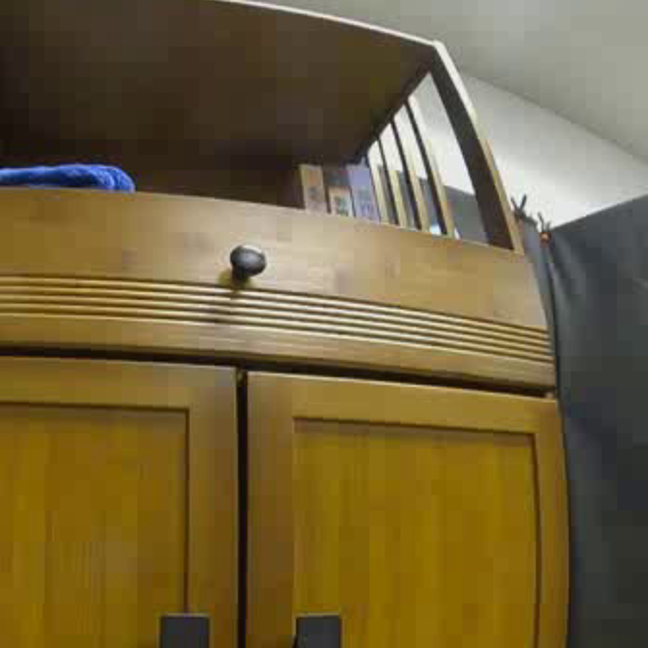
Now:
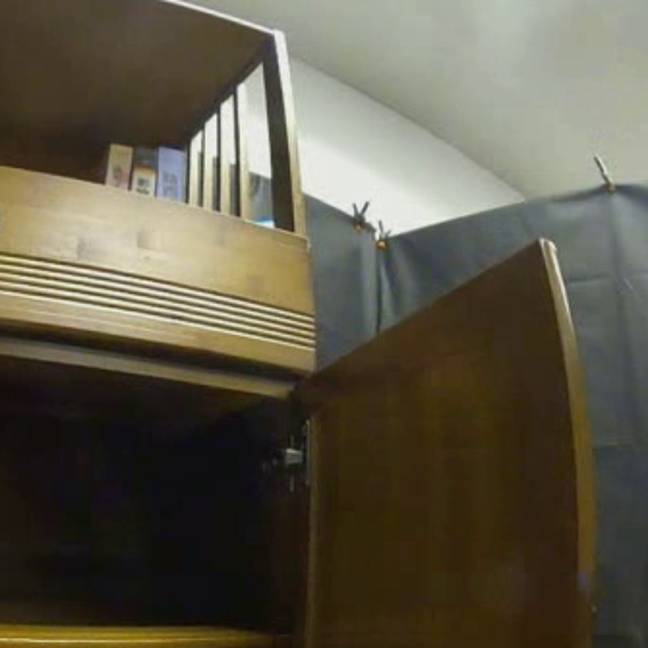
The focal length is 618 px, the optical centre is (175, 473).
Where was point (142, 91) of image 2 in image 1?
[316, 110]
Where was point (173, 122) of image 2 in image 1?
[346, 138]
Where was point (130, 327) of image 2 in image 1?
[397, 357]
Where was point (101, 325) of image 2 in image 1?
[372, 357]
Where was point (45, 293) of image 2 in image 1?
[317, 328]
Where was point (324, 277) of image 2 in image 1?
hidden
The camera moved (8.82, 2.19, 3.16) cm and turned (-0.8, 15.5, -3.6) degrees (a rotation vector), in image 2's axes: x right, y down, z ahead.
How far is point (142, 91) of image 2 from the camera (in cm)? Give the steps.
Match in image 1: (316, 110)
Lens distortion: too large to triangulate
Depth by eye: about 75.5 cm
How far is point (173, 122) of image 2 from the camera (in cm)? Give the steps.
Match in image 1: (346, 138)
Lens distortion: too large to triangulate
Depth by eye: about 82.9 cm
